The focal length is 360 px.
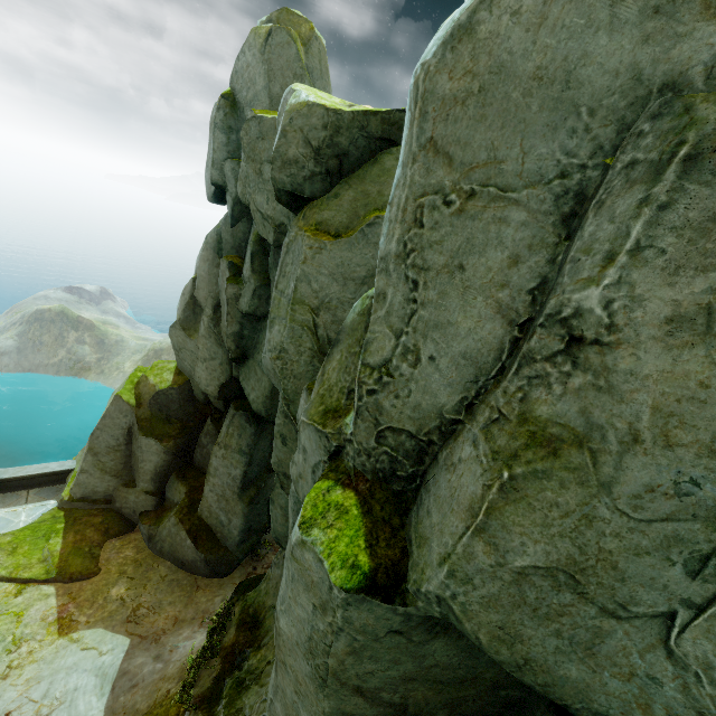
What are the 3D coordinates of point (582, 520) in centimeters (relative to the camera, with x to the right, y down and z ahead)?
(120, 87, 191)

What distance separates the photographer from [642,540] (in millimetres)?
1836

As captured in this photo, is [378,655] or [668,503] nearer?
[668,503]

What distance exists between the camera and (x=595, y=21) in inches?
79.2

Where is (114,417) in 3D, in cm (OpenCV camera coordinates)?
(-1046, 257, 1539)

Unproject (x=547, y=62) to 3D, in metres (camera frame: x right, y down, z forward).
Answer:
(1.12, -1.75, 2.12)

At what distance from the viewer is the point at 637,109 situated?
2.02 meters

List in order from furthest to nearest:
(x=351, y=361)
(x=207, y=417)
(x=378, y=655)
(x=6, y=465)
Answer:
1. (x=6, y=465)
2. (x=207, y=417)
3. (x=351, y=361)
4. (x=378, y=655)

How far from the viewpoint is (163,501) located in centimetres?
1622

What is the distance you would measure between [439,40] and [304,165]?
13.3ft

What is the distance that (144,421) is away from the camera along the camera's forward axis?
51.3 ft

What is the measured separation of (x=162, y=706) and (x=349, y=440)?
457 inches

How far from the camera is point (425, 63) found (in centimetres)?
244

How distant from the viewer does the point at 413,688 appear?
278 centimetres

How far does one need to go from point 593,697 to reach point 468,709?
1.41 metres

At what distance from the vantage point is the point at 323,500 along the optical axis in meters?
2.89

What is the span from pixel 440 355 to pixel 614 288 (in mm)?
1151

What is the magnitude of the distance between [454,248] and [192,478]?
16787 millimetres

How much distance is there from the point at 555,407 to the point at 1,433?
5302 cm

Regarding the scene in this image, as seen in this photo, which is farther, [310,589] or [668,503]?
[310,589]

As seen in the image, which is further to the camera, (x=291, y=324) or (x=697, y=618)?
(x=291, y=324)

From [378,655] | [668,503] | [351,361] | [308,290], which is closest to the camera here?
[668,503]

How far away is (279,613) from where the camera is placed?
3.15 meters
